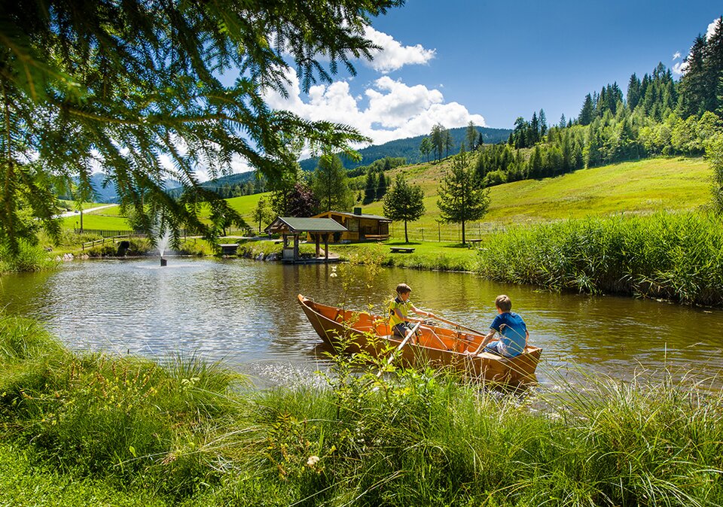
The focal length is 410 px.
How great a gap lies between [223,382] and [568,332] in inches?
408

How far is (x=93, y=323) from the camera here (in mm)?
13672

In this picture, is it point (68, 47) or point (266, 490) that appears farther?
point (266, 490)

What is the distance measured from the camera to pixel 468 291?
797 inches

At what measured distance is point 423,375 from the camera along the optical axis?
154 inches

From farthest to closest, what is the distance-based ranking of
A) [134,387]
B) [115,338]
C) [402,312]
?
[115,338] > [402,312] > [134,387]

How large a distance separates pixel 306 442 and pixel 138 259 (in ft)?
147

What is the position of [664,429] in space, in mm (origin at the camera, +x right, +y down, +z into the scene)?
(2576, 1501, 3496)

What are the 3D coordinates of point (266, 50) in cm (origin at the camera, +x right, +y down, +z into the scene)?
(-74, -157, 318)

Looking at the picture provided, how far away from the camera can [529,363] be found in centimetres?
746

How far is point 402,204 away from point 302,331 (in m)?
41.2

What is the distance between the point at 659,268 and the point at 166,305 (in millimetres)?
20050

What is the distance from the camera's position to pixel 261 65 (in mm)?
2988

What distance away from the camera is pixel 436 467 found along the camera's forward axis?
3389 millimetres

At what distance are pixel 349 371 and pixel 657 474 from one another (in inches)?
104

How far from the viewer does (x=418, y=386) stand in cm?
375

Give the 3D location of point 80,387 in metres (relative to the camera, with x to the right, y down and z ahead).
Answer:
(-3.32, 1.59, 4.86)

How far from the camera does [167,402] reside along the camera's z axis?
4.90 metres

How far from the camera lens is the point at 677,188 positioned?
6375cm

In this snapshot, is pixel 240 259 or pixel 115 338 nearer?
pixel 115 338

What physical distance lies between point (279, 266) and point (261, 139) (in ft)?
108

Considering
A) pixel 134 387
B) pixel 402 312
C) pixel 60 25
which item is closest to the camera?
pixel 60 25

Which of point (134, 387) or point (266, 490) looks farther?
point (134, 387)
